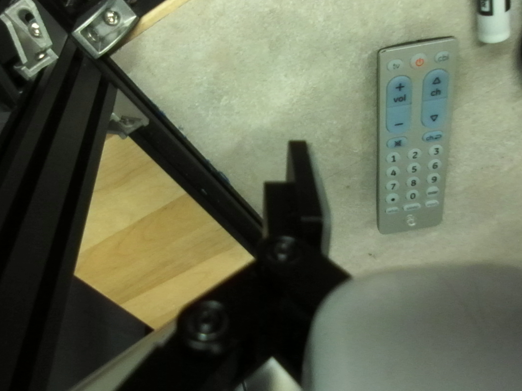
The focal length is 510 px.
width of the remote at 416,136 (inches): 1.9
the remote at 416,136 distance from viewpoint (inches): 13.2
